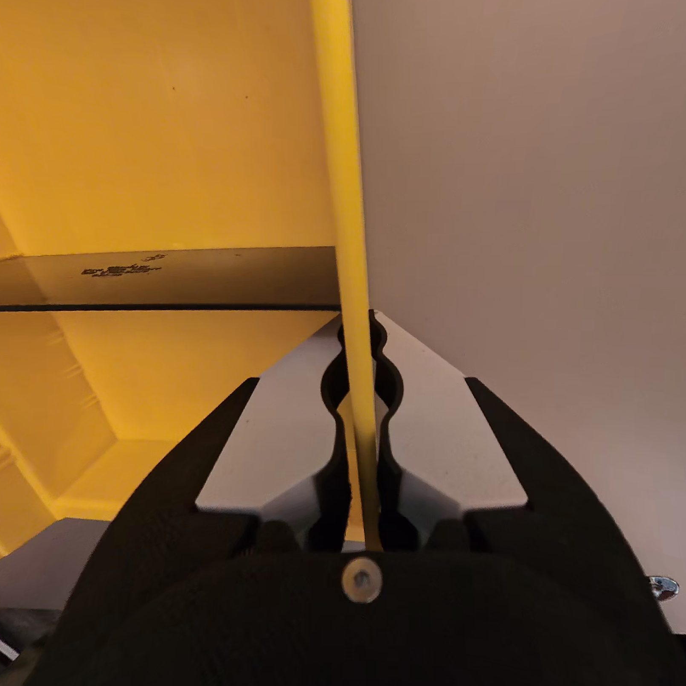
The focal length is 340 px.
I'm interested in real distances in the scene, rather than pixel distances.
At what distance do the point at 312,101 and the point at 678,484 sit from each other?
287 mm

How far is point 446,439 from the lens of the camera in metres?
0.07

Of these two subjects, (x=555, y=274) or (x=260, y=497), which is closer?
(x=260, y=497)

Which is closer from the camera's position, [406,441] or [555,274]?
[406,441]

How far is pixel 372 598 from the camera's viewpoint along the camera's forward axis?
49 mm

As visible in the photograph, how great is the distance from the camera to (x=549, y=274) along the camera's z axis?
0.15m

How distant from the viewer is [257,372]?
7.71 inches

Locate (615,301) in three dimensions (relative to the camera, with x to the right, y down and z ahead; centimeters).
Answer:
(13.0, -2.0, 15.3)

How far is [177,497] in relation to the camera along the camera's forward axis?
2.68 inches

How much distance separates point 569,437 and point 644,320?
78mm

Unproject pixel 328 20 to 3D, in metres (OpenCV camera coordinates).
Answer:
(-0.002, -0.057, 0.061)

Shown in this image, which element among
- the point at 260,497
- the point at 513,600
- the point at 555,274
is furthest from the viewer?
the point at 555,274

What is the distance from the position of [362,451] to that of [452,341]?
0.10m

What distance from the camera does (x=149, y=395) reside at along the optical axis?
0.716 feet

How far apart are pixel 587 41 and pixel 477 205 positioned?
63 millimetres

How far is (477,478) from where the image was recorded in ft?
0.22

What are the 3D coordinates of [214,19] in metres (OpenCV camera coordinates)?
(-0.046, -0.117, 0.127)

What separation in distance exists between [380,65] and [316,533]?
0.19 meters

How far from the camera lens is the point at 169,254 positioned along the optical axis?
0.17 meters

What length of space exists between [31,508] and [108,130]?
0.20m

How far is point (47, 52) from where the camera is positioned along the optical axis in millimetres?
145

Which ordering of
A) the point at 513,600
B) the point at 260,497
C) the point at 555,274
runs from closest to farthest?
1. the point at 513,600
2. the point at 260,497
3. the point at 555,274
